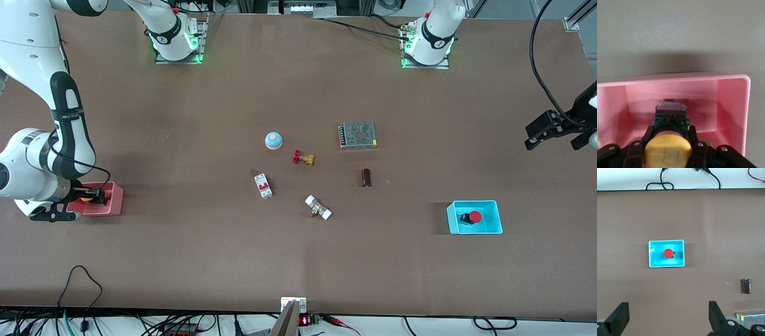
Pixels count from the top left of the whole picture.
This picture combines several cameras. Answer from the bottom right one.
Input: Would you mind estimating how wide the red-capped button at [668, 253] is?
Output: Looks like 1.7 inches.
Input: From where this photo was taken, how far away is the cyan-blue plastic tub at [654, 260]?
Output: I'd estimate 24.3 inches.
